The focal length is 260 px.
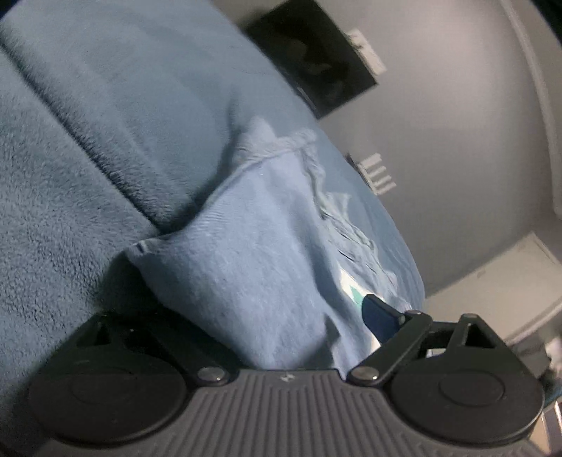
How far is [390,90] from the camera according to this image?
1.659 meters

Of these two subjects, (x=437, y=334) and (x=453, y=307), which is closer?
(x=437, y=334)

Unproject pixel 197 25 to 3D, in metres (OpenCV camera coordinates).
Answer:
(-0.153, -0.354, 0.316)

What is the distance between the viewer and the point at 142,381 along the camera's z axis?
0.175 feet

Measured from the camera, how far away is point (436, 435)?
0.125 ft

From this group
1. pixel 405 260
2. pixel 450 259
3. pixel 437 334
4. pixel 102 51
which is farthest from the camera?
pixel 450 259

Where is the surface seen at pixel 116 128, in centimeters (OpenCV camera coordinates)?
(-8.8, -5.6, 10.5)

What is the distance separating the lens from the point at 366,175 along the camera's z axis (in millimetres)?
2031

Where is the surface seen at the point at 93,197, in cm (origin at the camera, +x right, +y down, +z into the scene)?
(-8.2, -1.7, 8.8)

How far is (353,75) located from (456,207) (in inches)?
62.05

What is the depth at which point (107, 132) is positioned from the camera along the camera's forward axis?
0.099 meters

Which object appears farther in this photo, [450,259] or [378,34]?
[450,259]

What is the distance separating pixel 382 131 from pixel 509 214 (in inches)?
73.01

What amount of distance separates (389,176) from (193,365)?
7.269ft

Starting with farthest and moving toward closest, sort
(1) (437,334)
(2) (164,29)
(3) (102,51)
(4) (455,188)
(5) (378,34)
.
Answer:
(4) (455,188), (5) (378,34), (2) (164,29), (3) (102,51), (1) (437,334)

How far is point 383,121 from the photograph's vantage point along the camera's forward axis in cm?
179.3

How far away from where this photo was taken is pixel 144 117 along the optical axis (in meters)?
0.130

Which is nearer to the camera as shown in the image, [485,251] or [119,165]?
[119,165]

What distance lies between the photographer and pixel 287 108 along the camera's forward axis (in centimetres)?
56.1

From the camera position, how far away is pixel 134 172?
0.369 ft

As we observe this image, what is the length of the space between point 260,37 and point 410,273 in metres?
1.637

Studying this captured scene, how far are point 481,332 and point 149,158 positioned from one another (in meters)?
0.177

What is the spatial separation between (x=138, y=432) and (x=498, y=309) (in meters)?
3.067
